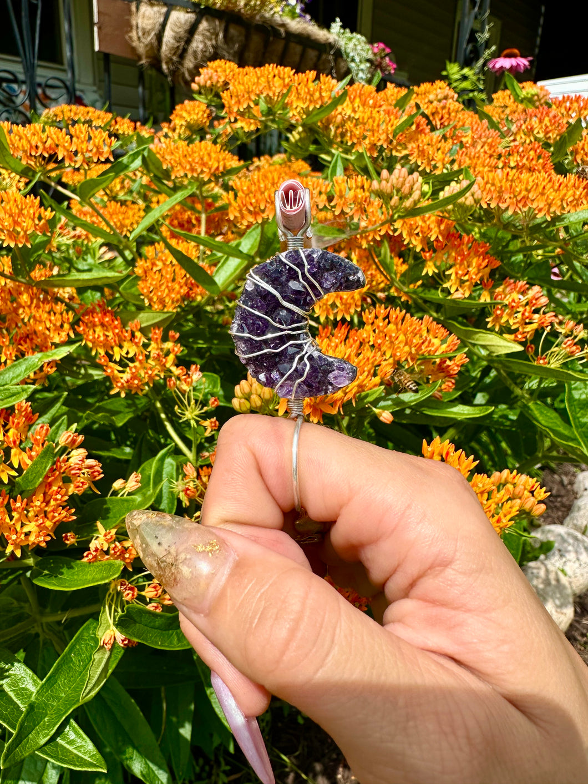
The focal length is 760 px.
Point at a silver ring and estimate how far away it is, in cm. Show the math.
Position in the image: (295, 461)
Edges: (295, 510), (297, 416)
Span in pixels = sqrt((297 - 295)^2 + (510 - 416)^2) = 94 px
Actual span: about 2.3 cm
Depth = focal length * actual span / span in pixels = 760 * 2.3 / 94 = 18.6 cm
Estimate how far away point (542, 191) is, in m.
0.23
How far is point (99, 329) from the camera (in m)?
0.23
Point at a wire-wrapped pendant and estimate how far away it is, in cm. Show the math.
Position in the image: (291, 308)
Edges: (291, 408), (297, 182)
Span in pixels = sqrt((297 - 291)^2 + (408 - 182)^2) = 226 px
Actual span: about 5.2 cm
Depth = focal length * actual span / span in pixels = 760 * 5.2 / 226 = 17.5 cm
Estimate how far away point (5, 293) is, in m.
0.23
